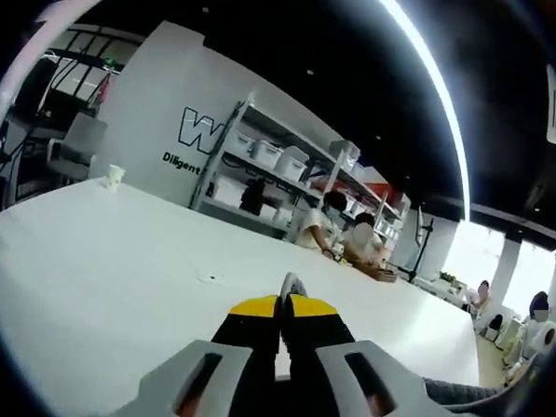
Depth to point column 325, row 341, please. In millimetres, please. Approximately 60 millimetres.
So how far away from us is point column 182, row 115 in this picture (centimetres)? That's 206.2 centimetres.
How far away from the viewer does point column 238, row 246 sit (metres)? Close to 0.686 metres.
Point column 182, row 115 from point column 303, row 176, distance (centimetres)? 202.1 centimetres
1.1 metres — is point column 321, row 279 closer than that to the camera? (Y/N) Y
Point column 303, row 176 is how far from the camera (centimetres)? Estimated at 310.5 centimetres.
